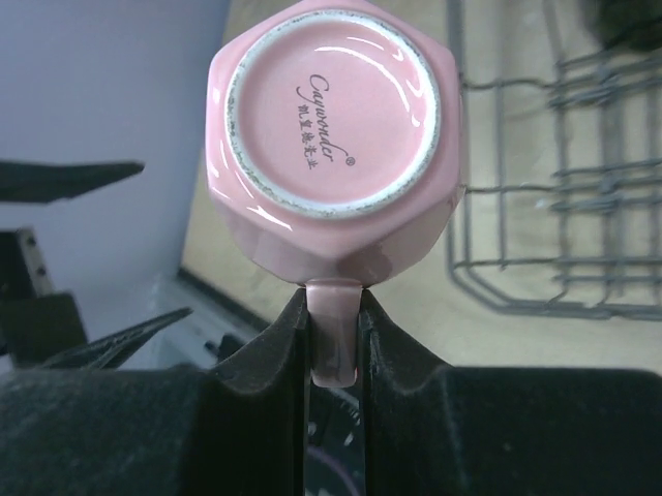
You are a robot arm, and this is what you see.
Depth to the surface at column 440, row 61, please. Give it in metres.
=> 0.100 m
Tell me the distance between the camera and the surface at column 447, row 142. Give it in metres.
=> 0.098 m
What's the distance to the surface at column 199, row 328 from the camera position, in metres?
=> 0.625 m
How much more distant than the surface at column 542, row 416 is the surface at column 303, row 44, in metres?
=> 0.067 m
